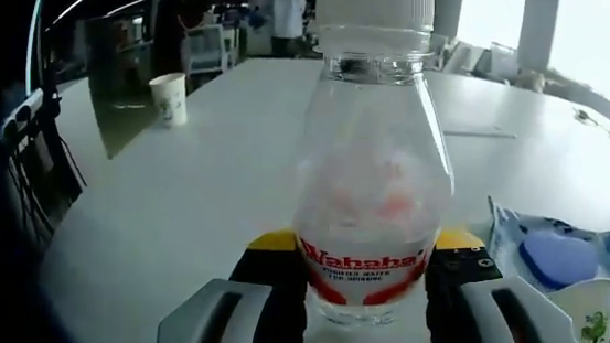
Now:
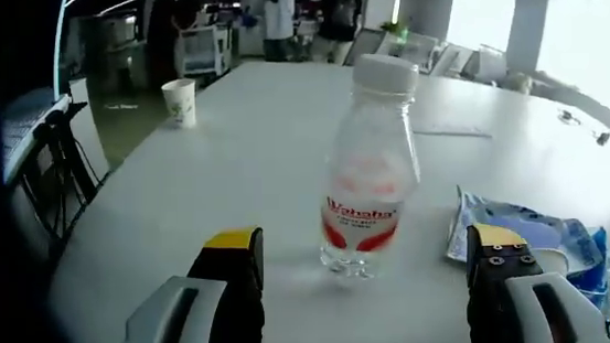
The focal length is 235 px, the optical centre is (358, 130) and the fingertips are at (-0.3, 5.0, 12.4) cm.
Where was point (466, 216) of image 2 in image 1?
[499, 236]
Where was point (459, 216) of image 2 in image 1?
[492, 237]
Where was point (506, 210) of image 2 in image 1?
[540, 224]
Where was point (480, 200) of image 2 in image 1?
[513, 214]
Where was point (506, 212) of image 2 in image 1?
[540, 226]
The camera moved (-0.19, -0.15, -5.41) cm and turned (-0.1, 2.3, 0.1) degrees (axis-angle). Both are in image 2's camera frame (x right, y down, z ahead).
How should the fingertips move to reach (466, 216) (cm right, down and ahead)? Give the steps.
In image 1: (499, 236)
Lens distortion: too large to triangulate
Depth ~ 24.1 cm
Right of the camera ~ 12.6 cm
Down from the camera ~ 10.1 cm
From the fingertips = (right, down, depth) - fingertips = (12.6, 10.1, 24.1) - (-0.3, 5.0, 12.4) = (12.9, 5.1, 11.7) cm
Is that point where the fingertips would close? no
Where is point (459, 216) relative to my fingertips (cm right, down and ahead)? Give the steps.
In image 1: (492, 237)
Lens distortion: too large to triangulate
Depth ~ 23.2 cm
Right of the camera ~ 11.3 cm
Down from the camera ~ 9.6 cm
From the fingertips = (right, down, depth) - fingertips = (11.3, 9.6, 23.2) - (-0.3, 5.0, 12.4) = (11.6, 4.6, 10.8) cm
Is that point where the fingertips would close? no
